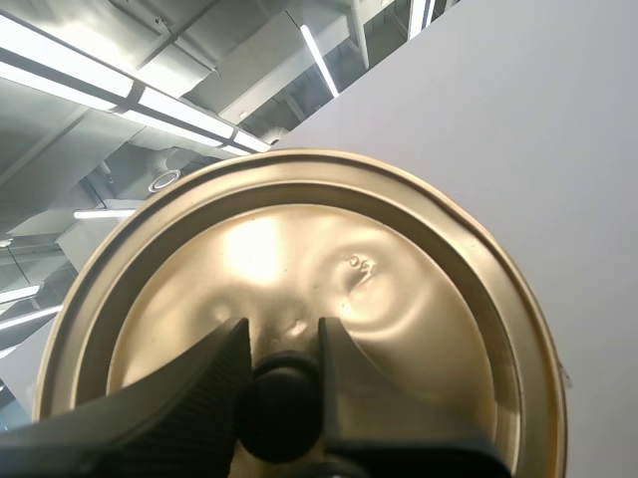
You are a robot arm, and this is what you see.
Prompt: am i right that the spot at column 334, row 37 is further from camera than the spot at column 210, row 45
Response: Yes.

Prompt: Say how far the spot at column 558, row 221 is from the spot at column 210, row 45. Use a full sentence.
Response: The spot at column 210, row 45 lies at a distance from the spot at column 558, row 221 of about 125.9 centimetres.

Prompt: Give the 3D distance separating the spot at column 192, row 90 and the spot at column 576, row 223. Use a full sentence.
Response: As the crow flies, the spot at column 192, row 90 to the spot at column 576, row 223 is 137.6 centimetres.

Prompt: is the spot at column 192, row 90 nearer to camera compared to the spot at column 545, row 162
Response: No.

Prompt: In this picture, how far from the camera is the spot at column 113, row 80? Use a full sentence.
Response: The spot at column 113, row 80 is at a depth of 79.8 centimetres.

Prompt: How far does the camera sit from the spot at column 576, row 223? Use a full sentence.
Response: The picture puts the spot at column 576, row 223 at a depth of 26.3 centimetres.

